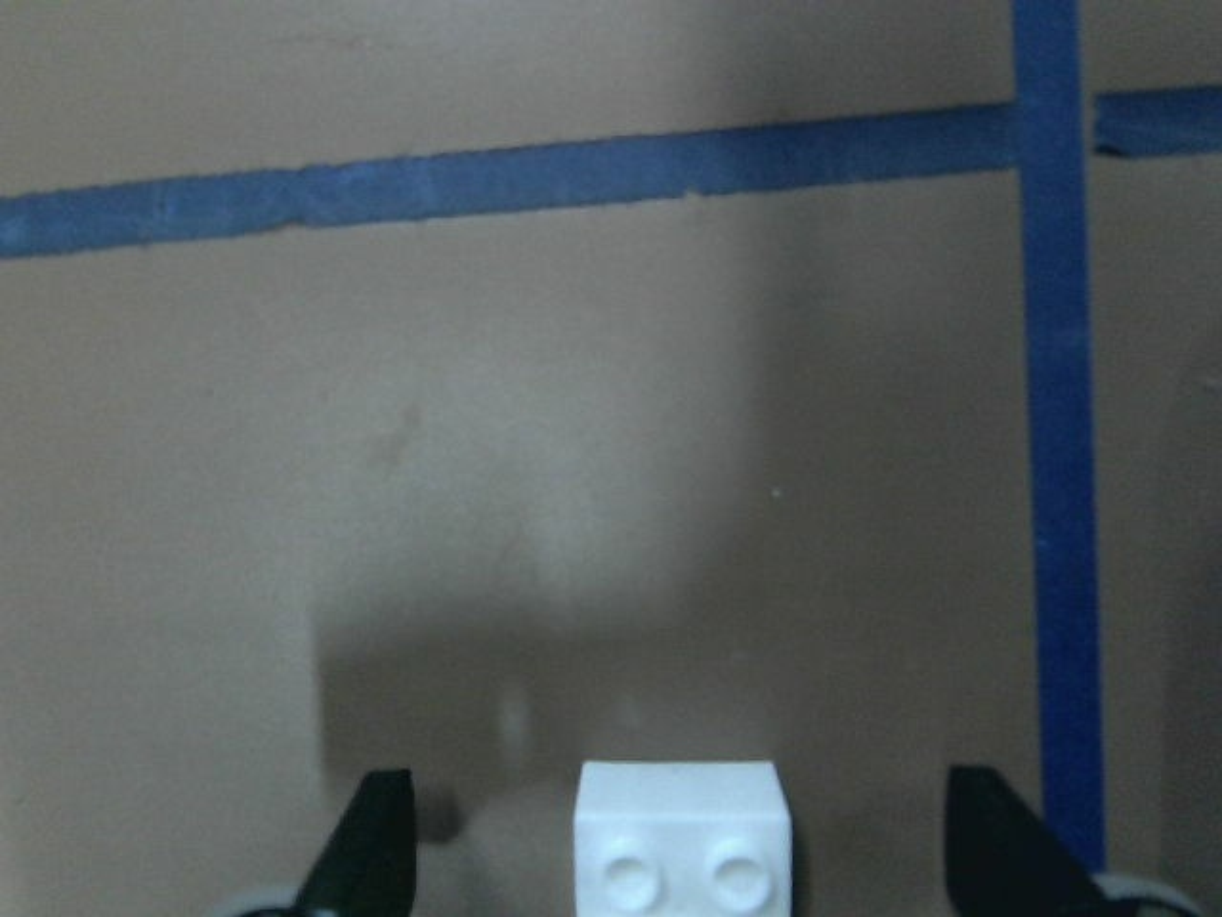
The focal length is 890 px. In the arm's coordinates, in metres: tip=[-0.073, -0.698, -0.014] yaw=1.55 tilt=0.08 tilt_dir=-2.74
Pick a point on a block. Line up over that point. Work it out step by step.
Block: pixel (690, 839)
Spot straight below the gripper: (684, 779)
Error right in the image ≈ 0.000 m
Error up in the image ≈ 0.000 m
Image right, in the arm's axes = (cos(yaw), sin(yaw)) = (cos(1.55), sin(1.55)) = (0.021, 1.000)
Image up, in the arm's axes = (-sin(yaw), cos(yaw)) = (-1.000, 0.021)
Move = error right × image right + error up × image up = 0.000 × (0.021, 1.000) + 0.000 × (-1.000, 0.021) = (0.000, 0.000) m
Goal = tip + move = (-0.073, -0.698) + (0.000, 0.000) = (-0.073, -0.698) m
Length of the move = √(0.000² + 0.000²) = 0.000 m
Lined up to begin with (within 0.02 m)? 0.000 < 0.02, so yes
